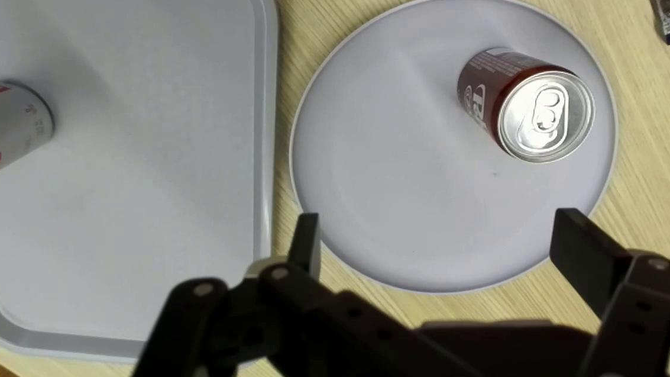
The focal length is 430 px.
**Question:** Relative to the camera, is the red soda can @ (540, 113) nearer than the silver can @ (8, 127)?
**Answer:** Yes.

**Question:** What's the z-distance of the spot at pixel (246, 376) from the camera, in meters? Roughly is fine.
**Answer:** 0.50 meters, roughly.

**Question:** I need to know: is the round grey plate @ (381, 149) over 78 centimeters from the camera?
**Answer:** No.

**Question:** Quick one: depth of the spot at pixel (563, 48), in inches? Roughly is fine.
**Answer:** That's 12 inches.

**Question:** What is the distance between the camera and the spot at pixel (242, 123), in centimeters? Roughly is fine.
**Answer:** Approximately 36 centimeters.

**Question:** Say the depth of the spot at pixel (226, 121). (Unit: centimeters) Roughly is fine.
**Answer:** 36 centimeters, roughly.

